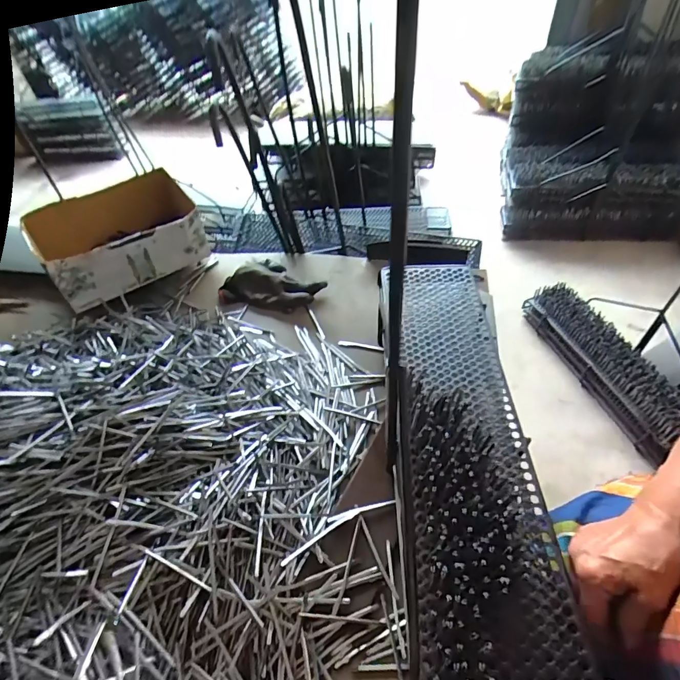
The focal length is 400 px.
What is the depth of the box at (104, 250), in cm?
76.3
